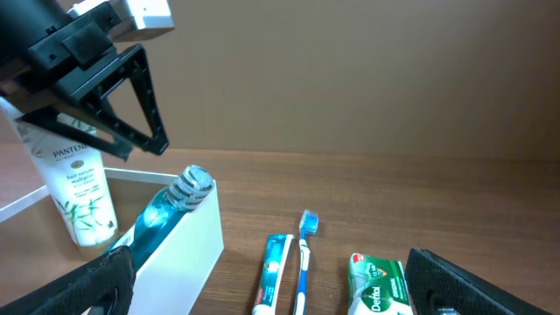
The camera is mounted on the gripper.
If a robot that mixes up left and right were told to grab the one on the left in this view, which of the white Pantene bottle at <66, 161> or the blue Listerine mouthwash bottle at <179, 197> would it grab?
the blue Listerine mouthwash bottle
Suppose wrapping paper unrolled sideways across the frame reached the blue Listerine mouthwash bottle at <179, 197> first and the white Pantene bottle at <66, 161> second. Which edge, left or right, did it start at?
right
